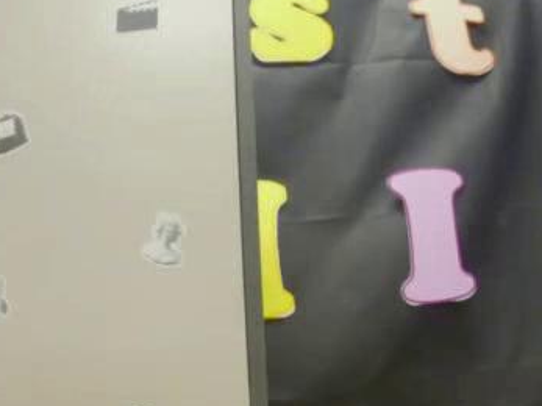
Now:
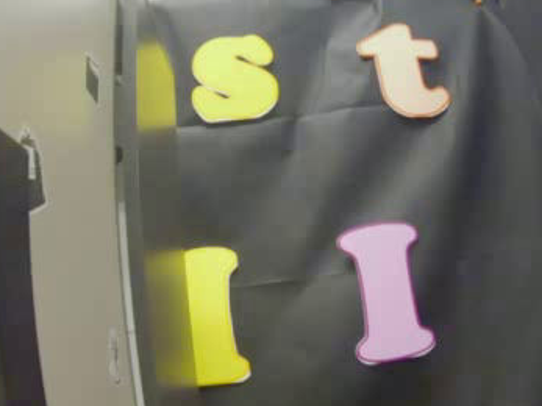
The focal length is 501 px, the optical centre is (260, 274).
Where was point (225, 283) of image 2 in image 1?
[274, 216]
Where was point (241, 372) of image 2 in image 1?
[286, 307]
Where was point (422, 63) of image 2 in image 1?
[470, 26]
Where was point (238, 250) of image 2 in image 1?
[288, 185]
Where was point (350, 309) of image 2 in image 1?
[397, 250]
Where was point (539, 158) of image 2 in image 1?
out of view
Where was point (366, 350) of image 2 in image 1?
[411, 291]
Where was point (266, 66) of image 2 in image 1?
[321, 14]
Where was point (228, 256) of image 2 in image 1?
[278, 191]
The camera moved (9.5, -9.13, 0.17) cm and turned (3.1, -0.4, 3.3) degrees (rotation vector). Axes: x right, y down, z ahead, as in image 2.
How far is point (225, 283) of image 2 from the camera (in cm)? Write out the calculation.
Same point in image 1: (274, 216)
Lens distortion: too large to triangulate
Depth by eye: about 95.4 cm
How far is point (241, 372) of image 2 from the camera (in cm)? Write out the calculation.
Same point in image 1: (286, 307)
Lens distortion: too large to triangulate
Depth by eye: about 93.5 cm
